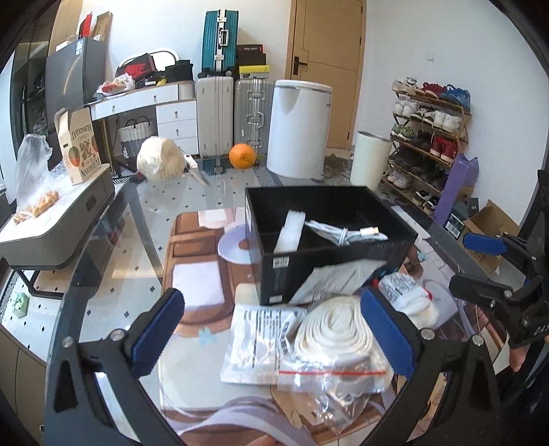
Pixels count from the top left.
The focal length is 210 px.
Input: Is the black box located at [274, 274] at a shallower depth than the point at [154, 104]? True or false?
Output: true
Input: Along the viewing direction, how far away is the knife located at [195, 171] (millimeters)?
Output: 474
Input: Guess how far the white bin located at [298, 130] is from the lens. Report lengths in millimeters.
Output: 420
